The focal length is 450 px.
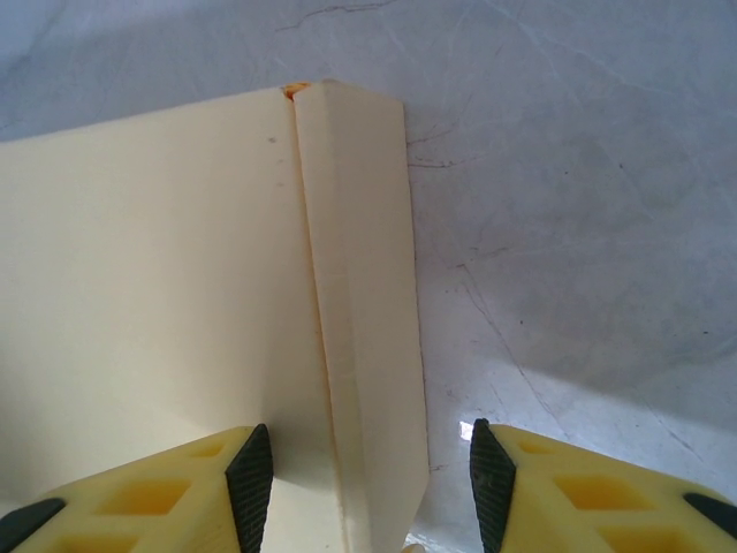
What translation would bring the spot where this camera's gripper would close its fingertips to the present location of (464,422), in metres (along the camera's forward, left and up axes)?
(0.026, -0.025, -0.003)

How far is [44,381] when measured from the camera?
12.1 cm

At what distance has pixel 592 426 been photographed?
0.105 m

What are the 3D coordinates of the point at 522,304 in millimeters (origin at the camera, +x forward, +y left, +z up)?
(104, -37, -6)

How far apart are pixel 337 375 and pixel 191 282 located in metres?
0.034

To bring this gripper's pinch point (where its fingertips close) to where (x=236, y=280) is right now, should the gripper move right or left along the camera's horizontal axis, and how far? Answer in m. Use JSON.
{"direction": "left", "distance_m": 0.024}

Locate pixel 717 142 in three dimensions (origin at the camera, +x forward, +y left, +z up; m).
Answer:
(0.082, -0.065, 0.025)

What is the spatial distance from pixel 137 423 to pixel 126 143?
0.214ft

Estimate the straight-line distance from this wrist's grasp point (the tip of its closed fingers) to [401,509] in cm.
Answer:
2.4

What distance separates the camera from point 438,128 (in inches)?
4.01

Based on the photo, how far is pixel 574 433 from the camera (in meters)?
0.107

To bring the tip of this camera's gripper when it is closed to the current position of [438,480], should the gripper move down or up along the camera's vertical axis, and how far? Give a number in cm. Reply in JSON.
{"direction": "down", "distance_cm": 2.2}

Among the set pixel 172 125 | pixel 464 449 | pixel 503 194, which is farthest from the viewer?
pixel 464 449

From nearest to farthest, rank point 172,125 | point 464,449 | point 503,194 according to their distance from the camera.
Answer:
point 172,125, point 503,194, point 464,449

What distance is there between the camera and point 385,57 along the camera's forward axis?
0.103m

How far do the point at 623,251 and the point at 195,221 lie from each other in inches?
3.35

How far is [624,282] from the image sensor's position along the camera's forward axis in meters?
0.094

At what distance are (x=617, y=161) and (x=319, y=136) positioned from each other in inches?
2.38

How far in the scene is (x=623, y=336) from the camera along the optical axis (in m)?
0.097

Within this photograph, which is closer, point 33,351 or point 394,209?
point 394,209

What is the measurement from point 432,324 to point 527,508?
0.057m

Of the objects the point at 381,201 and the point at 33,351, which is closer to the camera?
the point at 381,201

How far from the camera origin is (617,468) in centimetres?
6.9

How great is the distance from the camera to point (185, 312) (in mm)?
90

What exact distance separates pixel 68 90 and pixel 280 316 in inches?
5.02

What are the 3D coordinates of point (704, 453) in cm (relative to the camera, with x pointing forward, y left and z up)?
(9.6, -7.3, -3.8)
